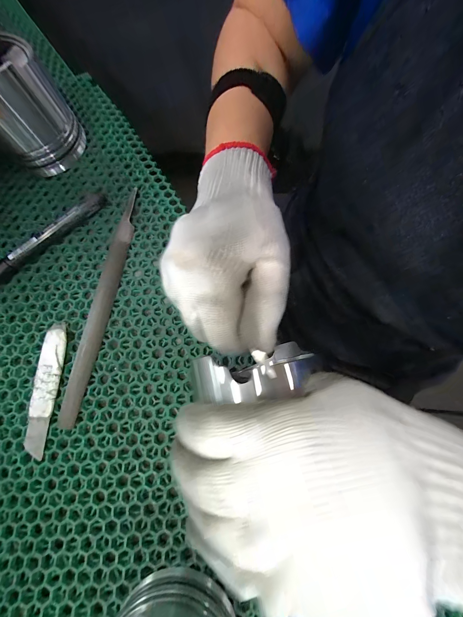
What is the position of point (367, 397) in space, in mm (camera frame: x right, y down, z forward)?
(63, 41, 107)

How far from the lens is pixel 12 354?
0.218 meters

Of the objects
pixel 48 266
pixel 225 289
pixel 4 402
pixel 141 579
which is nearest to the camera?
pixel 225 289

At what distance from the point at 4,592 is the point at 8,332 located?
7.97 inches

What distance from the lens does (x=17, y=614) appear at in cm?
17.1

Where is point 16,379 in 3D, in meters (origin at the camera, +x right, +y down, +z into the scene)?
(-0.197, 0.066, 0.213)

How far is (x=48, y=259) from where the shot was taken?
0.797ft

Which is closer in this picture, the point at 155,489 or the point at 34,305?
the point at 155,489

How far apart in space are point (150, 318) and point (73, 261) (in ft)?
0.343

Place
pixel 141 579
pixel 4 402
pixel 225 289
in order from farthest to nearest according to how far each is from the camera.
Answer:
pixel 4 402, pixel 141 579, pixel 225 289

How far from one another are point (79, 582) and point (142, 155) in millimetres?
403

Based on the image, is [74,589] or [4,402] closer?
[74,589]

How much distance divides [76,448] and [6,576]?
9.6 cm

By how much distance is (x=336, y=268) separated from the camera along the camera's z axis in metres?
0.256

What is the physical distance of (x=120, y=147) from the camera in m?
0.279

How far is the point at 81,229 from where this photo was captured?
252mm

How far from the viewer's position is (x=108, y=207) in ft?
0.845

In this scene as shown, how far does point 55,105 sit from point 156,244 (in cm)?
18.0

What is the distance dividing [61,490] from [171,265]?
21.1 centimetres

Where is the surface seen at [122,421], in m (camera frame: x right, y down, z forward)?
(-0.096, 0.099, 0.203)

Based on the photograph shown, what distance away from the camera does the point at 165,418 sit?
0.667 ft

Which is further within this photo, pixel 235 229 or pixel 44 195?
pixel 44 195

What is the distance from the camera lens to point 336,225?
0.240m
